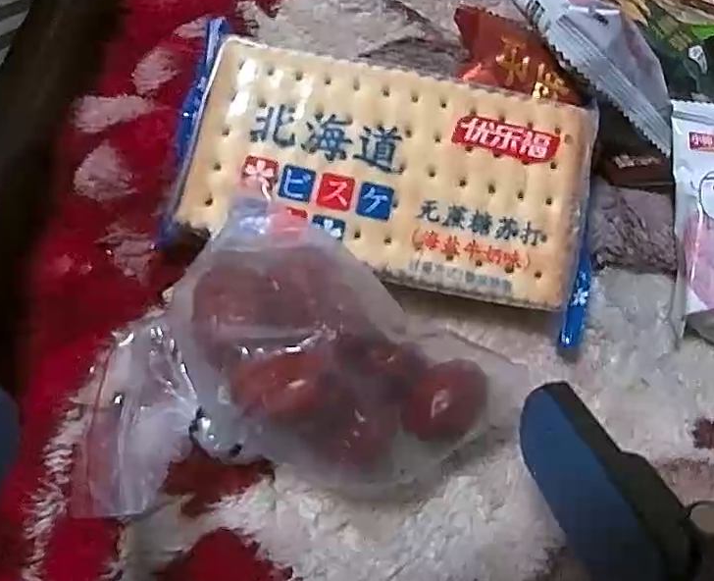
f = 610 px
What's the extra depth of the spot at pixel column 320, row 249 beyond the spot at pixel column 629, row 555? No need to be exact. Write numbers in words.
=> six centimetres
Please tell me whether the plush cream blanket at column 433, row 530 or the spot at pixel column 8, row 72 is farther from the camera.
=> the spot at pixel column 8, row 72
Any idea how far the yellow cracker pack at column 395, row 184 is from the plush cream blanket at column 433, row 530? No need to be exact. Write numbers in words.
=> nine centimetres
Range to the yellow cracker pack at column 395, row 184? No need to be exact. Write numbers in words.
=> fifteen centimetres
